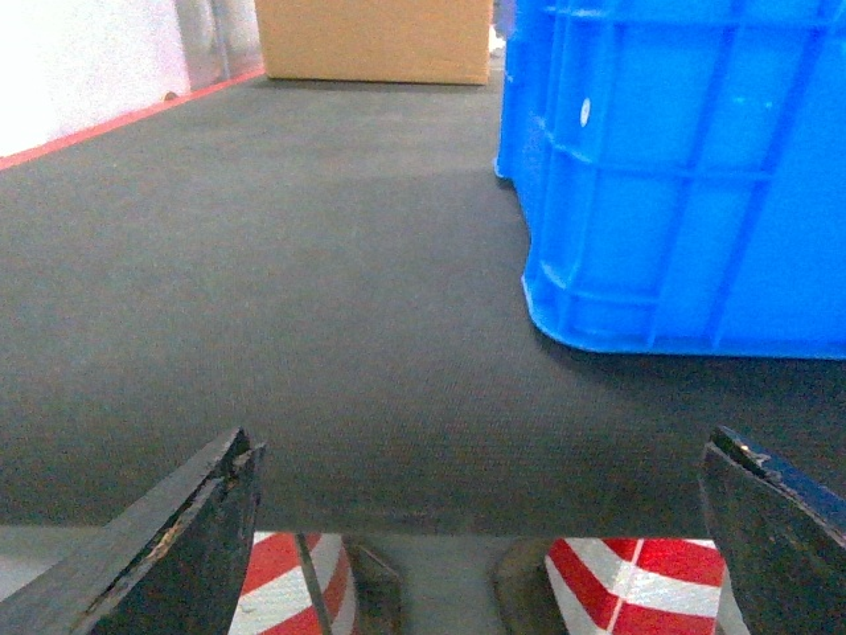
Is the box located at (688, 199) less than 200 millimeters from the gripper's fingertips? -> yes
